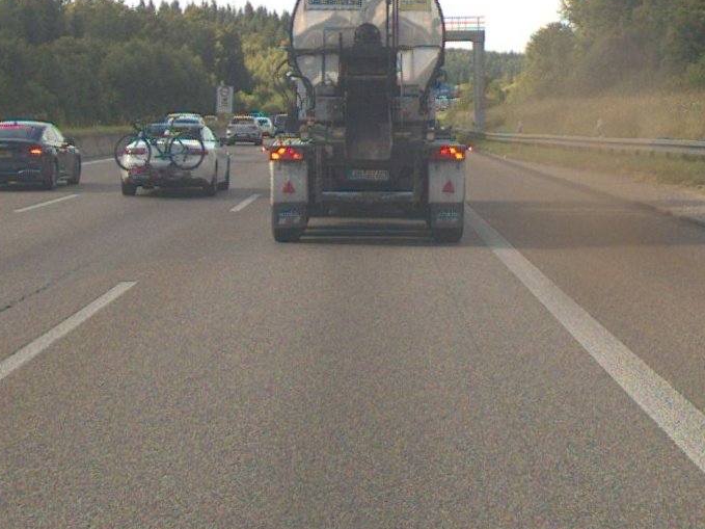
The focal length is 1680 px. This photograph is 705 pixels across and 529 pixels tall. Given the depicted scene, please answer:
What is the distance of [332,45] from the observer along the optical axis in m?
21.0

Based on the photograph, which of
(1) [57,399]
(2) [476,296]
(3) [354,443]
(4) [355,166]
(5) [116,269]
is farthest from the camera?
(4) [355,166]

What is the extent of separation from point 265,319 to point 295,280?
3154mm

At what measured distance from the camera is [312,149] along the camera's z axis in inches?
809

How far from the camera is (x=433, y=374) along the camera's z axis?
33.7 feet

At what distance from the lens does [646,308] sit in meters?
13.8

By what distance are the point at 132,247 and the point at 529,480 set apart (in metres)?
13.4

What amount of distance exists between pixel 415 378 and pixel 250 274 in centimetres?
688

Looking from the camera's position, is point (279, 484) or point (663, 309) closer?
point (279, 484)

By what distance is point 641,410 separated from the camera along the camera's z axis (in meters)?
9.04

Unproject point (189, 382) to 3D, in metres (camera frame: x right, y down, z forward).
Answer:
(-0.96, 0.66, 10.00)

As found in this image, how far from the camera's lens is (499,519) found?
6540mm

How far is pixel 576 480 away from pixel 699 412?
1.83 m

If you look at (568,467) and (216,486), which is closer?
(216,486)

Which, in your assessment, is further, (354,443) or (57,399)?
(57,399)

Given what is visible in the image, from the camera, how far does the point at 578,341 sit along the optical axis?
11883 millimetres

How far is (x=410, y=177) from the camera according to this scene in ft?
68.0

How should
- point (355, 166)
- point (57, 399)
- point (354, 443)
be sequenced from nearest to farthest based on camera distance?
point (354, 443) → point (57, 399) → point (355, 166)

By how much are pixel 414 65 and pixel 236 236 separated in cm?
318

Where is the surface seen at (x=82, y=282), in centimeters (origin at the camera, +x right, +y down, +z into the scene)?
(-255, 16, 1600)

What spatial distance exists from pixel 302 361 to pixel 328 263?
728 centimetres

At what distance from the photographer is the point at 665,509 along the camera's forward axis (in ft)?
21.8

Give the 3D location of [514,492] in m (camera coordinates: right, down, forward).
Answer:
(0.67, 0.90, 7.05)
